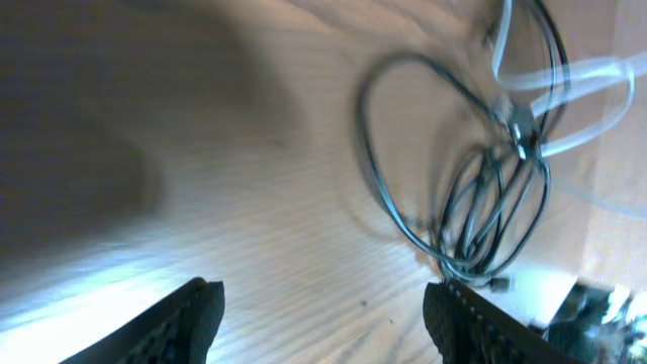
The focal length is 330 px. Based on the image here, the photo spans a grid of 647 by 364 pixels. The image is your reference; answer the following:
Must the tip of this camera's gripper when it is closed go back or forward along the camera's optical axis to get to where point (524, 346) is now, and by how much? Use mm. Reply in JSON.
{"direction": "back", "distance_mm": 33}

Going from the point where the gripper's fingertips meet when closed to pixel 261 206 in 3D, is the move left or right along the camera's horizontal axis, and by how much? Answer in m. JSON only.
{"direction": "left", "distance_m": 0.028}

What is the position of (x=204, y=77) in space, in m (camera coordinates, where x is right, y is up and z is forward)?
(-0.046, 0.039, 0.122)

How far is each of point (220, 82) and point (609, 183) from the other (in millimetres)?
796

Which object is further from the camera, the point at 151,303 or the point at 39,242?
the point at 151,303

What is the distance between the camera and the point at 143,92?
109mm

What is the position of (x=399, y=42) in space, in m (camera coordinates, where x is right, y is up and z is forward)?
(0.044, 0.084, 0.197)

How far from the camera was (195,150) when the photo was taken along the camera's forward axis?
0.124m

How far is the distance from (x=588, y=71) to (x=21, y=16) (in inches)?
27.61

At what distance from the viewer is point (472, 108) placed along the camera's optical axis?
0.274 meters

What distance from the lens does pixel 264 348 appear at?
0.157m

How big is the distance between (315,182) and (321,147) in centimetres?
1.8

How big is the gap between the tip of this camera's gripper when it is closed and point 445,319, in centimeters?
3.4

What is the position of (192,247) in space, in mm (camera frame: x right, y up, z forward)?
(-52, -25, 127)

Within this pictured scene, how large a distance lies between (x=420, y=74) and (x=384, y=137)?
5.4 cm

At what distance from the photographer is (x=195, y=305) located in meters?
0.086

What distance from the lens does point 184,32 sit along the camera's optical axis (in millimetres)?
115

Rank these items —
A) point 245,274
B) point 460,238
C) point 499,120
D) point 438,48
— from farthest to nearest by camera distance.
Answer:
point 499,120 > point 460,238 > point 438,48 > point 245,274

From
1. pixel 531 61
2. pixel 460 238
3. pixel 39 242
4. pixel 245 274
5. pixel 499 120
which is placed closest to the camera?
pixel 39 242

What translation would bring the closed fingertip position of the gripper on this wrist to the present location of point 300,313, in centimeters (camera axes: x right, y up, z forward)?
(-1.2, -3.5, 7.5)

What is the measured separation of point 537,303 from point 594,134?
377 millimetres

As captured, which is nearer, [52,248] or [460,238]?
[52,248]

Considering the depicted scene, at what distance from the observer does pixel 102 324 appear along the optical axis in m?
0.109

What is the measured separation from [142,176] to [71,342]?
0.057m

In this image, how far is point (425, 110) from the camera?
0.226 m

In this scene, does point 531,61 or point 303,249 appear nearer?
point 303,249

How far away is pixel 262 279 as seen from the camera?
15.2 cm
